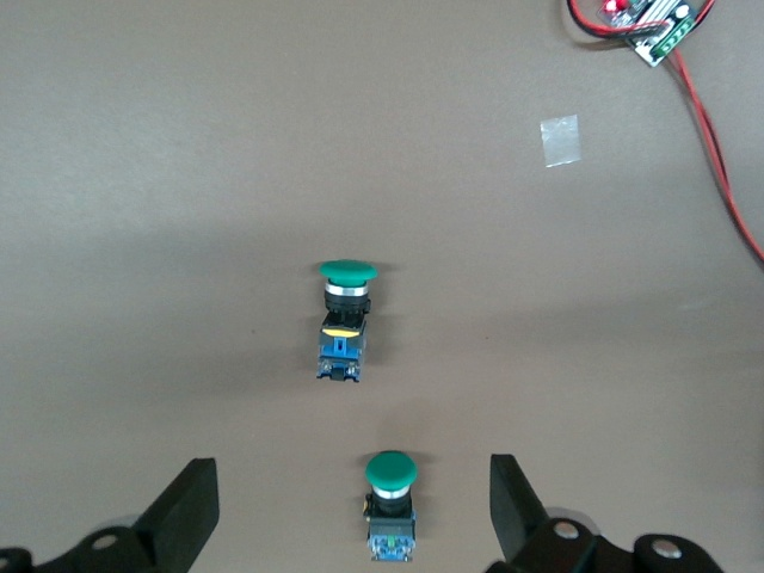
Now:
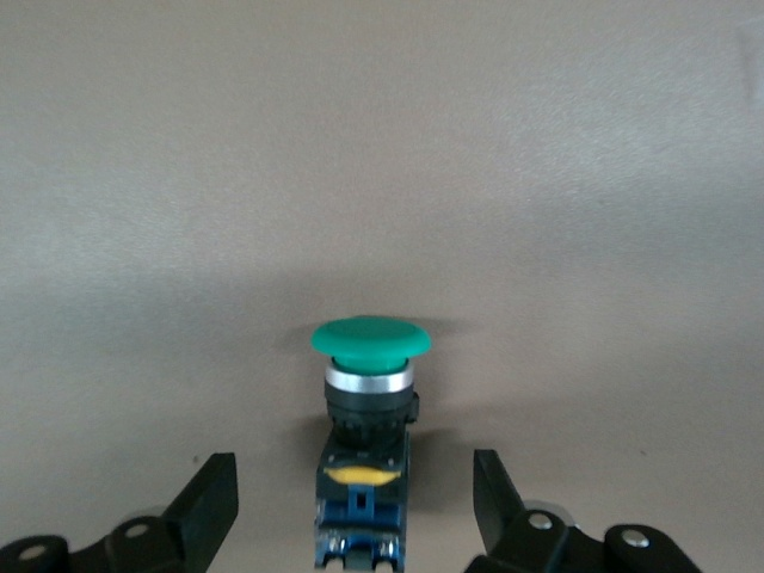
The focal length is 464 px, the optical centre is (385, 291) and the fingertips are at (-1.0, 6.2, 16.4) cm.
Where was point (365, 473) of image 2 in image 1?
[342, 331]
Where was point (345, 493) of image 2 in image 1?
[333, 341]
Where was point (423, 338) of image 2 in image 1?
[374, 271]
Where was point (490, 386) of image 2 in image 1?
[408, 298]
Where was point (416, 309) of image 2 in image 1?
[371, 257]
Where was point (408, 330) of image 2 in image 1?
[367, 267]
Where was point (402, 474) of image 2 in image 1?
[360, 334]
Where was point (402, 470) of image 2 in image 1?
[360, 332]
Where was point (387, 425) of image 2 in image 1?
[353, 312]
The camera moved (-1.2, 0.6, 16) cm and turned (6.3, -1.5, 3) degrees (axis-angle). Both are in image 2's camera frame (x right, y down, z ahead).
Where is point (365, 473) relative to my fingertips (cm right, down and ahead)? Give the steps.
In image 1: (342, 331)
Lens distortion: small
Without the rotation = (342, 331) rotated by (-6.3, 1.5, -3) degrees = (357, 385)
Parallax in y = 385 - 473 = -88 px
Pixels from centre = 385 - 291 = 94 px
Depth = (focal length * move down - pixels from centre * move ahead) / parallax = (464 * 0.6 - 94 * 16) / (-88) = (278.4 - 1504) / (-88) = -1225.6 / (-88) = 13.9 cm
Right of the camera = (x - centre x) * depth / focal length = (365 - 385) * 13.9 / 464 = -0.6 cm
Down from the camera = (y - centre y) * depth / focal length = (473 - 291) * 13.9 / 464 = 5.5 cm
From the fingertips = (right, down, depth) - fingertips = (-0.6, 5.5, 13.9) - (-1.0, 6.2, 16.4) = (0.4, -0.7, -2.5) cm
Between the fingers? yes
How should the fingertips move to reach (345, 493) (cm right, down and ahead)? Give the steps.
In image 1: (333, 341)
Lens distortion: small
Without the rotation = (333, 341) rotated by (-6.3, 1.5, -3) degrees = (349, 396)
Parallax in y = 396 - 493 = -97 px
Pixels from centre = 396 - 291 = 105 px
Depth = (focal length * move down - pixels from centre * move ahead) / parallax = (464 * 0.6 - 105 * 16) / (-97) = (278.4 - 1680) / (-97) = -1401.6 / (-97) = 14.4 cm
Right of the camera = (x - centre x) * depth / focal length = (345 - 385) * 14.4 / 464 = -1.2 cm
Down from the camera = (y - centre y) * depth / focal length = (493 - 291) * 14.4 / 464 = 6.3 cm
From the fingertips = (right, down, depth) - fingertips = (-1.2, 6.3, 14.4) - (-1.0, 6.2, 16.4) = (-0.2, 0.1, -2.0) cm
Between the fingers? yes
